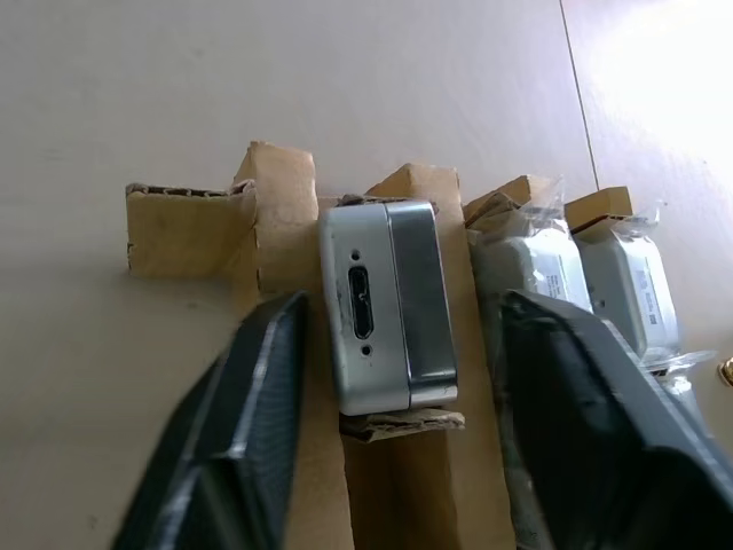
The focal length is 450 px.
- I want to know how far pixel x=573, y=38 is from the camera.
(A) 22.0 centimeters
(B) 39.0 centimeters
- (A) 22.0 centimeters
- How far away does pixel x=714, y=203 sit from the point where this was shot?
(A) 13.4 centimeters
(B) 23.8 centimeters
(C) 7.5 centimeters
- (B) 23.8 centimeters
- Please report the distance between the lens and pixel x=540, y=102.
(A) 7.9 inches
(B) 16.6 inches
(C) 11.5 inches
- (A) 7.9 inches
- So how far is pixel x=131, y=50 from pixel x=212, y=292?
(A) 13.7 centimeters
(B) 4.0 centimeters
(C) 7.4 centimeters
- (C) 7.4 centimeters
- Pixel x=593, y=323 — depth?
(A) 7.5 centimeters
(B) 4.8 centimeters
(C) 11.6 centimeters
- (A) 7.5 centimeters
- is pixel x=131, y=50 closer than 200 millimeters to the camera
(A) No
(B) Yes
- (B) Yes
